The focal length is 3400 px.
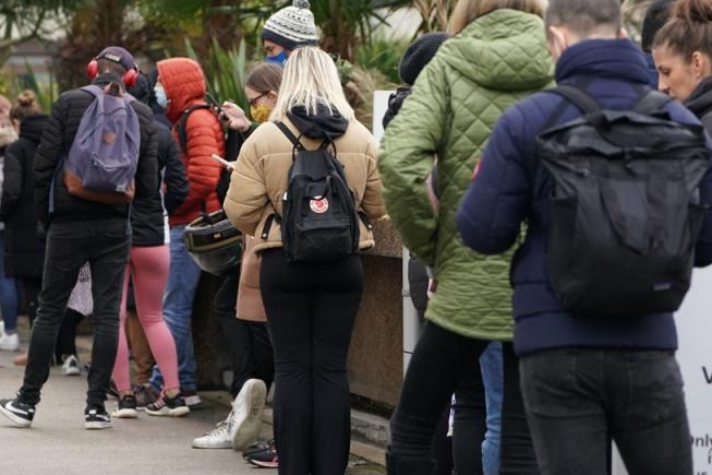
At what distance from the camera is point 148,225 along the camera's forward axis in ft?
61.5

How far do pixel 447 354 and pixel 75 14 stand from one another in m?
26.3

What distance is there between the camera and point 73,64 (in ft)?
115

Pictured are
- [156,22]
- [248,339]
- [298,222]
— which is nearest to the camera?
[298,222]

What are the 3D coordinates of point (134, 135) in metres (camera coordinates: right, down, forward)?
(-1.15, -0.53, 17.60)

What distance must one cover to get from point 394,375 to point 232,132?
217 centimetres

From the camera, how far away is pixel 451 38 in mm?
9856

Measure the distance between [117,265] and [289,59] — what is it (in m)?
4.26

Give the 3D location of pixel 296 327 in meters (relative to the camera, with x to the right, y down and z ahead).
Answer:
(-0.24, 0.36, 13.80)

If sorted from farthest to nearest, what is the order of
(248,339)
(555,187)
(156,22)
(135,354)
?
(156,22)
(135,354)
(248,339)
(555,187)

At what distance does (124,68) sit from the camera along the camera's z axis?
17823 millimetres

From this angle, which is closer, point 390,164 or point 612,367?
point 612,367

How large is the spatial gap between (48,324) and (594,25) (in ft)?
32.3

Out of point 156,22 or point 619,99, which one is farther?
point 156,22

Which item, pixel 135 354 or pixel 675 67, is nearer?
pixel 675 67

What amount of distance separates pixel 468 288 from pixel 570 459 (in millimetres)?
1818

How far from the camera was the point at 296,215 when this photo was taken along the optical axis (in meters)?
13.3

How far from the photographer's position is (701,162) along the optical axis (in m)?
7.87

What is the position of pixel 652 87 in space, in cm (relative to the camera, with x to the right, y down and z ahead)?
(74, -37, 852)

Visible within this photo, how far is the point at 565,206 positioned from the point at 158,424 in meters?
11.3

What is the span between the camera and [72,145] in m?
17.3

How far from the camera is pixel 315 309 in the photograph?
45.5ft

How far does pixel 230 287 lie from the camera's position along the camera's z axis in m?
17.4
